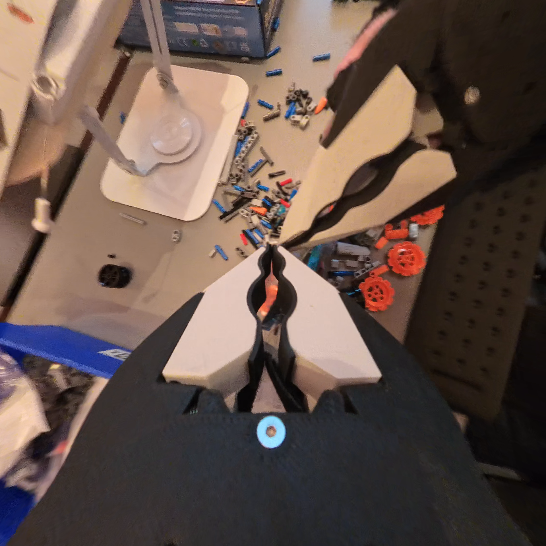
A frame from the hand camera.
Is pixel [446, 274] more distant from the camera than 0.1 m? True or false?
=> true
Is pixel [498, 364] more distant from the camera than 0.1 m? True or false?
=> true
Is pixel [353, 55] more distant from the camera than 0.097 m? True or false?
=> true
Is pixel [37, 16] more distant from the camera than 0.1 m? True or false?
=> true
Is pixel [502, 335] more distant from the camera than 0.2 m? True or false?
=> true
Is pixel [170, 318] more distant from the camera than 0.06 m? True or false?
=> true
